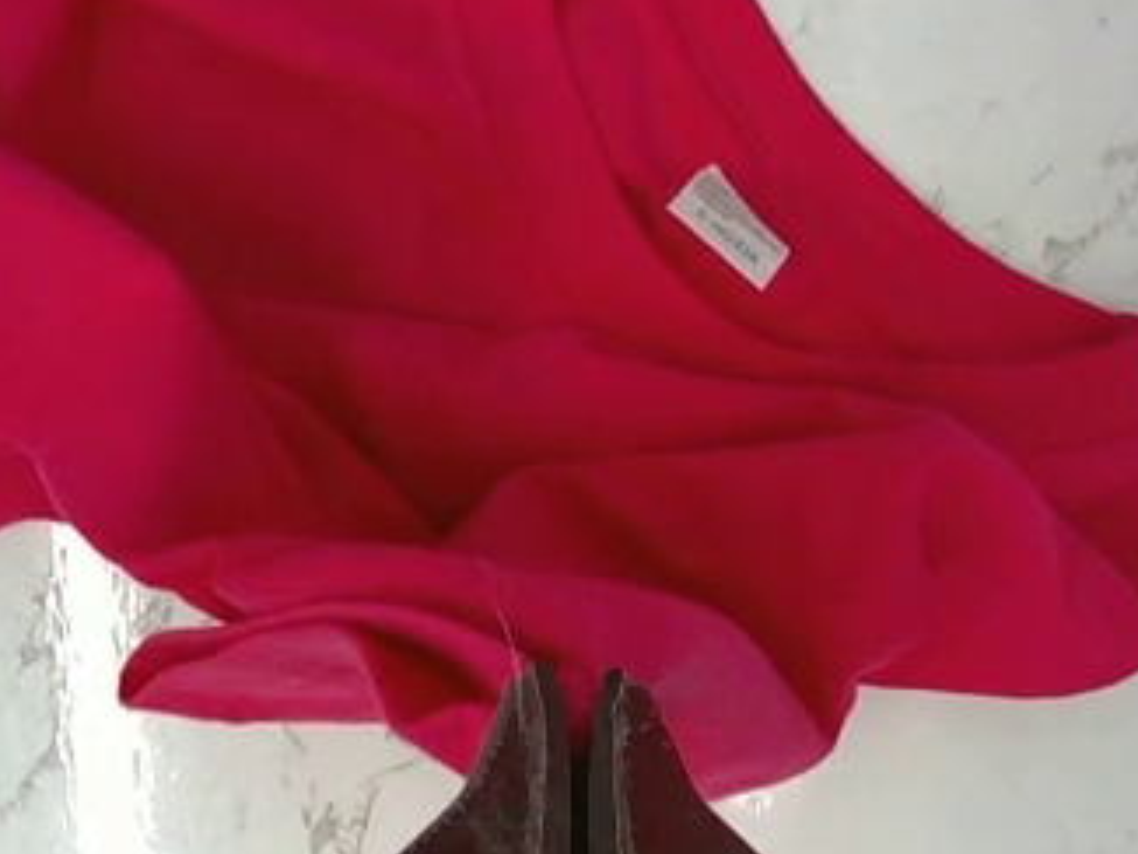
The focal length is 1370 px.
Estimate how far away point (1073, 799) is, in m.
0.309
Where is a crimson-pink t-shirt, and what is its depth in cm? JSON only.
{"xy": [138, 110], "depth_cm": 28.5}
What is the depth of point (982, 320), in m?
0.296
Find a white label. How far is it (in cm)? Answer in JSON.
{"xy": [705, 204], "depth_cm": 29.1}
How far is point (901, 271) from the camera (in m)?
0.293
